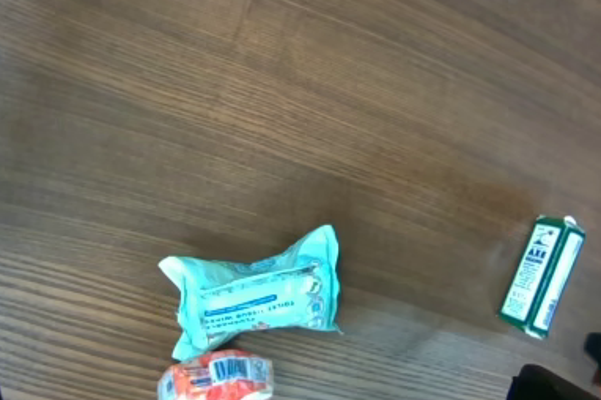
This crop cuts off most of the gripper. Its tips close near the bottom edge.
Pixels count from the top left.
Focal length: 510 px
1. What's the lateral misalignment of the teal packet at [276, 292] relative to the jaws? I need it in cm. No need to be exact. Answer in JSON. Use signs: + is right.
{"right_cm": 1}
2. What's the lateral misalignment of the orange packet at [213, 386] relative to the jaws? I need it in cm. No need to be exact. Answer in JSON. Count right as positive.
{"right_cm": -3}
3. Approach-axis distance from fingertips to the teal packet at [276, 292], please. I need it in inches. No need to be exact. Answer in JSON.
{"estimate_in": 8}
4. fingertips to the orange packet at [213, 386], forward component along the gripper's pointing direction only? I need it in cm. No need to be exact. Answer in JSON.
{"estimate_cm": 17}
